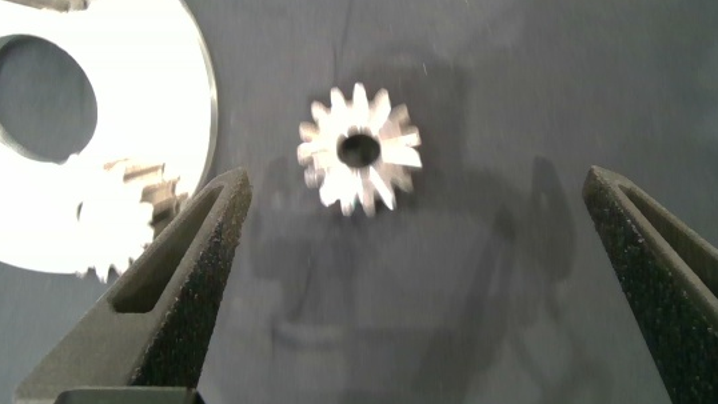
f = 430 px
nearer of the spot at pixel x=678, y=246 and the spot at pixel x=713, y=218	The spot at pixel x=678, y=246.
the plate seen at x=131, y=107 / the smaller gear seen at x=359, y=150 distance	89 mm.
greater camera distance (the spot at pixel x=219, y=390, the plate seen at x=131, y=107)	The spot at pixel x=219, y=390.
dist the spot at pixel x=565, y=12 to the spot at pixel x=713, y=218	101 mm.
the smaller gear seen at x=359, y=150 camera range	150 mm.
the spot at pixel x=68, y=212 depth (from camera)	150 mm.
